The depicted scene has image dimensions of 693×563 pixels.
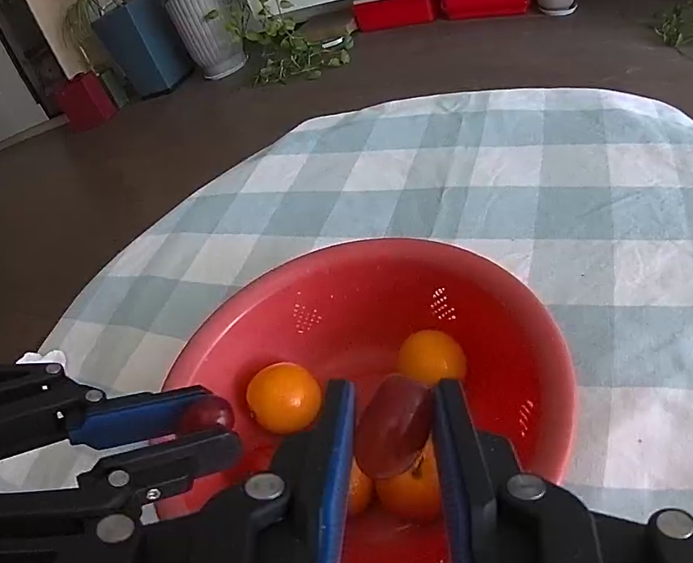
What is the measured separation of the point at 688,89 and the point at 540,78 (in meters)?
0.464

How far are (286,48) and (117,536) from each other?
7.049ft

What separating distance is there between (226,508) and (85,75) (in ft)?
9.506

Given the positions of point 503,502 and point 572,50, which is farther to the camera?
point 572,50

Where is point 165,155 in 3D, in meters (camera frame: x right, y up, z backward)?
(-0.731, 0.495, -1.853)

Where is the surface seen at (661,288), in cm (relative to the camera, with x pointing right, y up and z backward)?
(18.3, -0.5, -24.9)

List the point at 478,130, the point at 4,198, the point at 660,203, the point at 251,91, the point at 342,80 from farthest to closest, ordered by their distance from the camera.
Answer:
the point at 4,198 → the point at 251,91 → the point at 342,80 → the point at 478,130 → the point at 660,203

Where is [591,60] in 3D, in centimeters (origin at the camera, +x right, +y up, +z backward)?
(77.1, 70.9, -133.2)

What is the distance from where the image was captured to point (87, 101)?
239.3 centimetres

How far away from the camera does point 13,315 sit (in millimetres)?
1553

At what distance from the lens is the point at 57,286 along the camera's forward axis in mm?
1539

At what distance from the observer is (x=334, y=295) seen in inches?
11.09

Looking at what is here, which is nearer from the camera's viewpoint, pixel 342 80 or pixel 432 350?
pixel 432 350

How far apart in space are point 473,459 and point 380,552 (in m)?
0.145

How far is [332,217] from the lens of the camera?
1.290ft

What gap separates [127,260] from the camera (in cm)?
44.9

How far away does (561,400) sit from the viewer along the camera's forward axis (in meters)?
0.175

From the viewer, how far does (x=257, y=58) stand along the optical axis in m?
2.212

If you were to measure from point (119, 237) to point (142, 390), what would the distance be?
141.7cm

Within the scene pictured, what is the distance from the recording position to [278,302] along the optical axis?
0.280 metres

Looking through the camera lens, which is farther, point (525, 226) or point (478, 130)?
point (478, 130)

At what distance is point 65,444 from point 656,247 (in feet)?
1.424

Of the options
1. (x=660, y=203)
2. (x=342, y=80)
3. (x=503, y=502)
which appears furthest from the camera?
(x=342, y=80)
